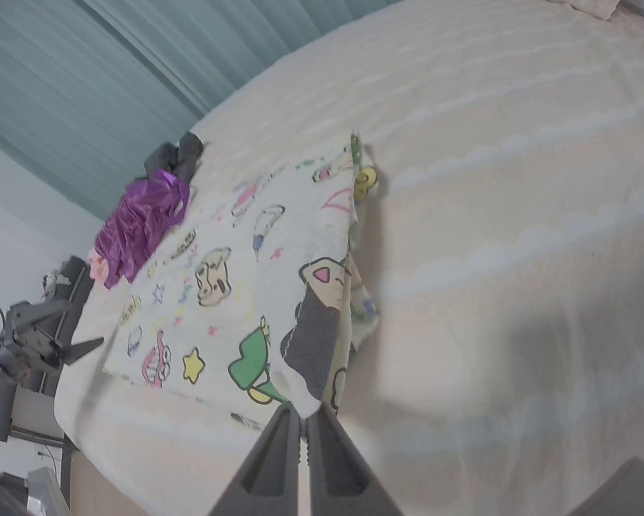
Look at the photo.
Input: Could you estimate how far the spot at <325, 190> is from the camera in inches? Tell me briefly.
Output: From the viewpoint of this photo, the spot at <325, 190> is 5.1 inches away.
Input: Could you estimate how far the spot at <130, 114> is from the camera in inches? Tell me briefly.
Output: From the viewpoint of this photo, the spot at <130, 114> is 45.8 inches away.
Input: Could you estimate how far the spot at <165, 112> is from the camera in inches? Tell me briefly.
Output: From the viewpoint of this photo, the spot at <165, 112> is 48.5 inches away.
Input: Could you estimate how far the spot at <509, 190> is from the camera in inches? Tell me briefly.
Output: From the viewpoint of this photo, the spot at <509, 190> is 4.6 inches away.
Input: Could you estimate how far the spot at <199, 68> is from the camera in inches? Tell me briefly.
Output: From the viewpoint of this photo, the spot at <199, 68> is 42.6 inches away.
